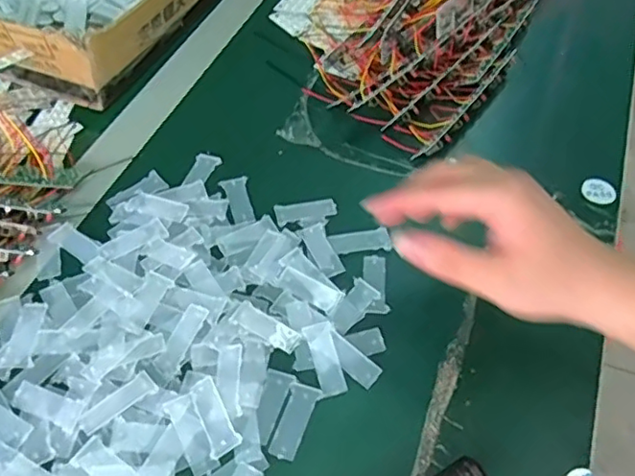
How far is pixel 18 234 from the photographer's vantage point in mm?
446

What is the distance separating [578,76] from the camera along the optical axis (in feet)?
1.960

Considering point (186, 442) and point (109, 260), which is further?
point (109, 260)

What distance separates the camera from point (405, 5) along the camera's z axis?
55.3 centimetres

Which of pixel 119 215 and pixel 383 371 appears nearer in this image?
pixel 383 371

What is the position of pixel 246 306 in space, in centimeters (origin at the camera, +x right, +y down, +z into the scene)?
(-5.0, 4.8, 41.5)

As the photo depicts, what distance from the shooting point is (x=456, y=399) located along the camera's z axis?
393 millimetres

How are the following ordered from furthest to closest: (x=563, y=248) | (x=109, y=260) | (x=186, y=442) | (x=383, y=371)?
(x=109, y=260)
(x=383, y=371)
(x=186, y=442)
(x=563, y=248)

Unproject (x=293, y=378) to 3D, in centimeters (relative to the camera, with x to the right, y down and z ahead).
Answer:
(-1.6, 9.3, 39.5)

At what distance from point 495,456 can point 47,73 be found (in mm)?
491

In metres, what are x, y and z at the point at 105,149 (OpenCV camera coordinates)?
(-0.184, -0.077, 0.518)

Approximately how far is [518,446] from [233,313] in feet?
0.668

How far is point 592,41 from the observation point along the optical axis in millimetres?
621

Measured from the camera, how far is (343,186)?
497mm

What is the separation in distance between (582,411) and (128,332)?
30.5 cm

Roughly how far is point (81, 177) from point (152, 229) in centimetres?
8.3

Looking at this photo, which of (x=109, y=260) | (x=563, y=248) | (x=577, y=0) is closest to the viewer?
(x=563, y=248)

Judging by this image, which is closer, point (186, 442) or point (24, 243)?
point (186, 442)

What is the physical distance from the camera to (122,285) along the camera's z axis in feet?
1.399

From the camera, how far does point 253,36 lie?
0.629 meters

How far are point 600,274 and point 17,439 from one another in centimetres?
35.6

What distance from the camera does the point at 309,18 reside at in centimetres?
63.3

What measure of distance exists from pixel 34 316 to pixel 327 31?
15.55 inches
